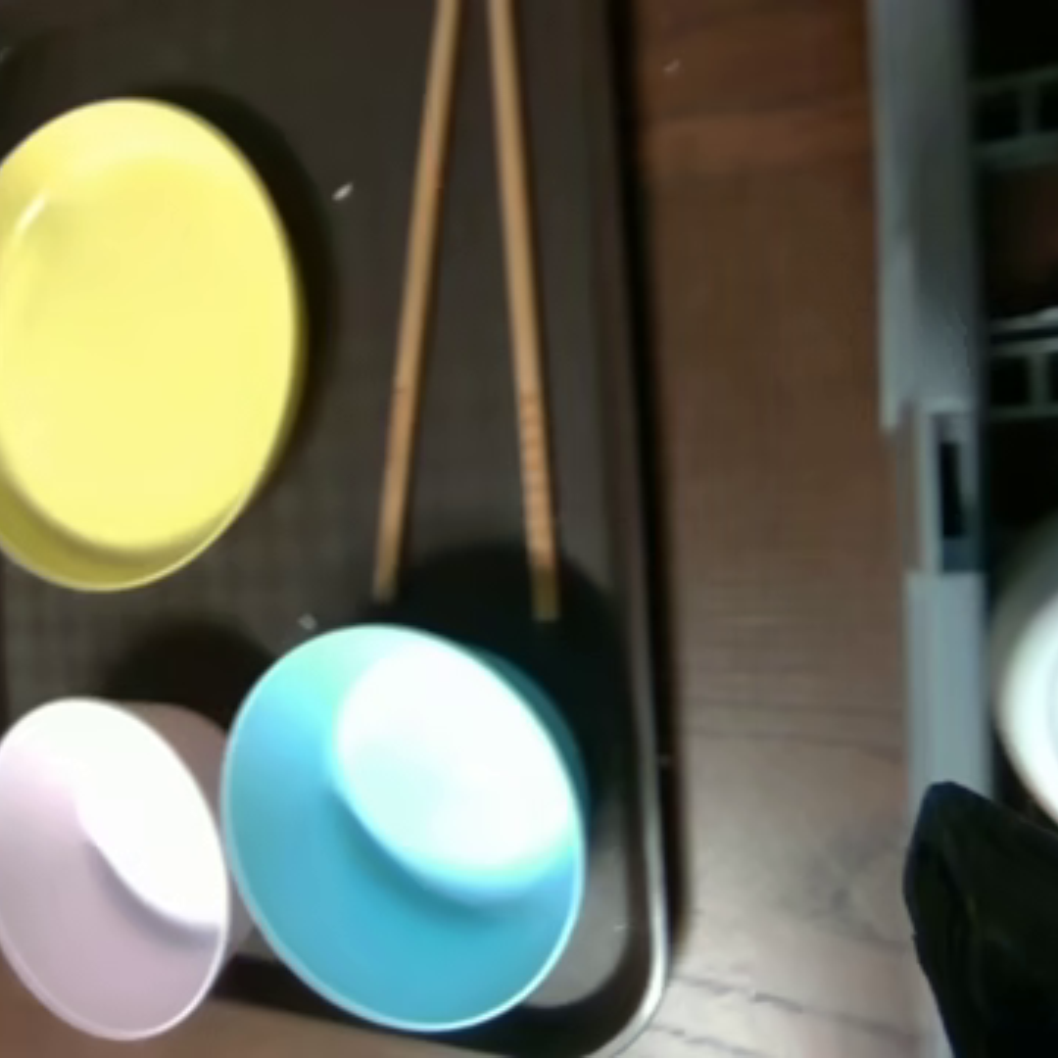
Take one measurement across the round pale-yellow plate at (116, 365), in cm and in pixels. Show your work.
Actual span ~ 18.4 cm
Edge pixels: (117, 101), (117, 589)
Span in pixels = 589 - 101 = 488 px
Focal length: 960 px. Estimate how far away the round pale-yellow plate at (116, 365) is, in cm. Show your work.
Distance = focal length * actual span / span in pixels = 960 * 18.4 / 488 = 36.2 cm
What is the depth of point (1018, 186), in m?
0.242
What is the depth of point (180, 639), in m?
0.373
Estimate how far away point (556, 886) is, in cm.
28.0
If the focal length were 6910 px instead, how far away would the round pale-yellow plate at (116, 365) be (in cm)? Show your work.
Distance = focal length * actual span / span in pixels = 6910 * 18.4 / 488 = 260.5 cm
